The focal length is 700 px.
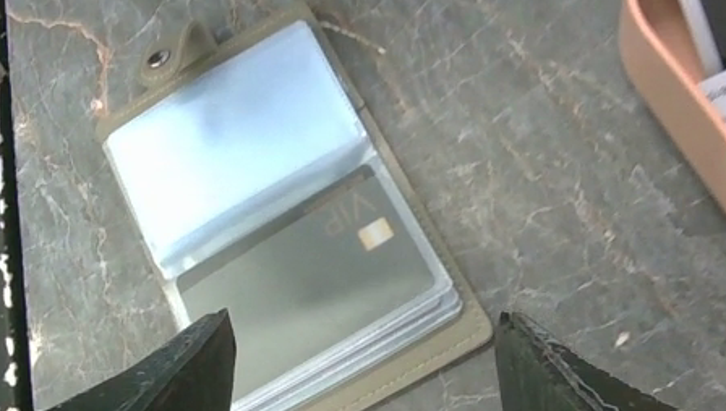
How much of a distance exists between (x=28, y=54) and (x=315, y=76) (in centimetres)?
14.9

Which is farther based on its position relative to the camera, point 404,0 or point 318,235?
point 404,0

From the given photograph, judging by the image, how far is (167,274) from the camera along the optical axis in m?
0.27

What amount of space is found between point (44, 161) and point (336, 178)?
0.14 metres

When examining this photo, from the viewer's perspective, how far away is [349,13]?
0.956ft

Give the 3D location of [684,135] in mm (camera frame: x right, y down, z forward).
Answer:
(104, -23, 226)

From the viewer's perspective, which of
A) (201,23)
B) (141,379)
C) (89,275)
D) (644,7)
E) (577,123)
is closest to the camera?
(141,379)

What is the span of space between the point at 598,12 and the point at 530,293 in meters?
0.11

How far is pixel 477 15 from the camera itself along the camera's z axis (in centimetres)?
27.7

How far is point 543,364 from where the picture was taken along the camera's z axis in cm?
10.8

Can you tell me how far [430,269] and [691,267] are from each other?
0.09m

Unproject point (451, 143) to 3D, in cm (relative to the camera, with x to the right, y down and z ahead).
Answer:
(3.3, -2.3, 26.4)

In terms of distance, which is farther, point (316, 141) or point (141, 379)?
point (316, 141)

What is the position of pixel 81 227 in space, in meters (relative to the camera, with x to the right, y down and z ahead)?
(-0.117, 0.009, 0.294)

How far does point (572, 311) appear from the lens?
0.24 metres

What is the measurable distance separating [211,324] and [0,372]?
0.20 metres

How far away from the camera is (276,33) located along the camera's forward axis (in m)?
0.29

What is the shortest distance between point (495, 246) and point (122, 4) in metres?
0.20

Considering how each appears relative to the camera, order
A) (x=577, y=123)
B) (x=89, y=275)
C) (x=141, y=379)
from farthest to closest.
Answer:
1. (x=89, y=275)
2. (x=577, y=123)
3. (x=141, y=379)

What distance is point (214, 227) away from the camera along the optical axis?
0.27 m

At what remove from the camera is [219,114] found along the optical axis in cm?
27.8

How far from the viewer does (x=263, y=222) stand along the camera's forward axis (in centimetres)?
26.0

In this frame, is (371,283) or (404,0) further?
(404,0)
